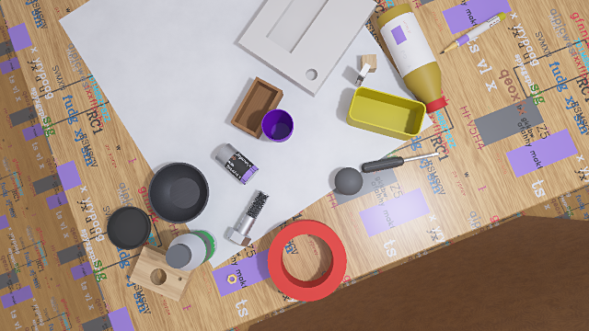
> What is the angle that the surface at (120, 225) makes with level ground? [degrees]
1 degree
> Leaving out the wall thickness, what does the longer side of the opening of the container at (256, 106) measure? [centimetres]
7 cm
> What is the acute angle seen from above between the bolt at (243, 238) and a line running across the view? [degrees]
60 degrees
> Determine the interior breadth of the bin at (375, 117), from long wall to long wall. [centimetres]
5 cm
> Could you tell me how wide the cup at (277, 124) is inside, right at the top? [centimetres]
4 cm
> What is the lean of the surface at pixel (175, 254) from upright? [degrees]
90 degrees
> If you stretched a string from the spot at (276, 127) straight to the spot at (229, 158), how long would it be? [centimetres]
9 cm
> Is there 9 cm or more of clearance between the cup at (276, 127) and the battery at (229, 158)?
nope
